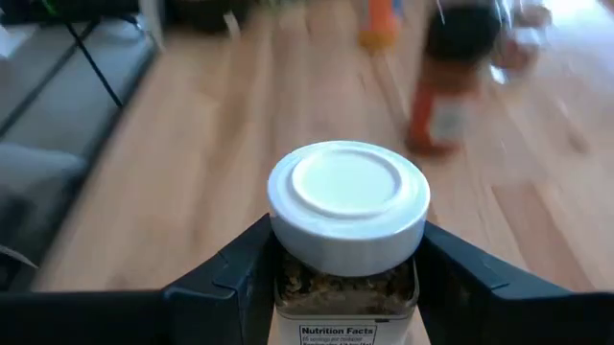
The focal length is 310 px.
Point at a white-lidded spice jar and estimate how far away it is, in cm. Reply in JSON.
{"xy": [348, 191], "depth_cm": 7.8}
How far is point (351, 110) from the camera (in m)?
0.293
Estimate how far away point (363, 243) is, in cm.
6.9
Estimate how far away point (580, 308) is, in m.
0.041
